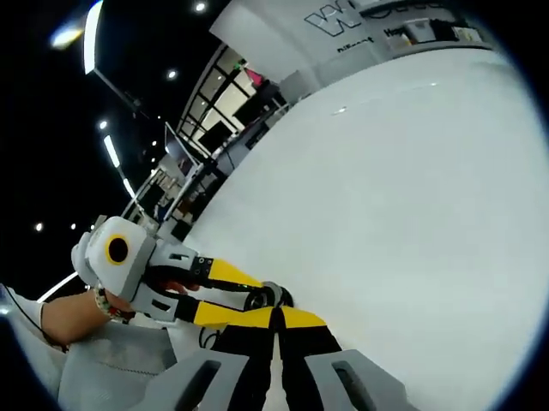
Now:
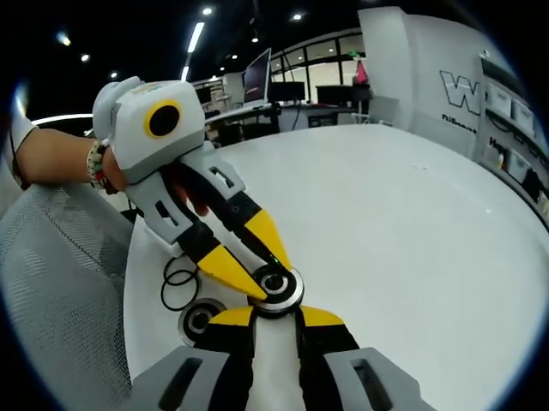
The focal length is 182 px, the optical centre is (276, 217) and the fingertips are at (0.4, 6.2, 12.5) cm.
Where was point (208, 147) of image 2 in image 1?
[160, 244]
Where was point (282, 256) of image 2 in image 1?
[249, 280]
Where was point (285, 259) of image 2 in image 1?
[252, 281]
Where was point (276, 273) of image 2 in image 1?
[255, 295]
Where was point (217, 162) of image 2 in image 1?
[171, 249]
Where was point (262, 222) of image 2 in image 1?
[220, 267]
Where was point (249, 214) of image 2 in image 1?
[207, 269]
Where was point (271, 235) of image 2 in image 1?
[232, 272]
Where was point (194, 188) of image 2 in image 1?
[174, 276]
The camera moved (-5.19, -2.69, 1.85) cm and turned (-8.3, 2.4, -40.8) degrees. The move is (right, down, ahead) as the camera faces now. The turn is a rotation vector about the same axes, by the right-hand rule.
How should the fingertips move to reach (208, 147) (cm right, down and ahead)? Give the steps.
Same point in image 1: (160, 244)
Lens distortion: too large to triangulate
Estimated depth ≈ 13.5 cm
Right of the camera ≈ -5.7 cm
Down from the camera ≈ -5.8 cm
Offset = (right, down, depth) − fingertips = (-5.7, -5.8, 13.5) − (0.4, 6.2, 12.5) = (-6.1, -12.0, 1.0) cm
Between the fingers? no
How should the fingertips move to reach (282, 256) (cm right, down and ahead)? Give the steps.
Same point in image 1: (249, 280)
Lens distortion: small
With the camera's turn undone = (249, 280) rotated by (8.3, -2.4, 40.8) degrees = (217, 220)
Parallax in x = 217 − 282 = -65 px
Pixels from centre = 217 − 276 = -59 px
Depth = (focal length × move right − pixels from centre × move ahead) / parallax = (182 × (-5.19) − (-59) × 1.85) / (-65) = (-944.58 − (-109.15)) / (-65) = -835.43 / (-65) = 12.9 cm
Right of the camera = (x − centre x) × depth / focal length = (282 − 276) × 12.9 / 182 = 0.4 cm
Down from the camera = (y − centre y) × depth / focal length = (256 − 217) × 12.9 / 182 = 2.8 cm
Offset = (right, down, depth) − fingertips = (0.4, 2.8, 12.9) − (0.4, 6.2, 12.5) = (0.0, -3.4, 0.4) cm
Between the fingers? no
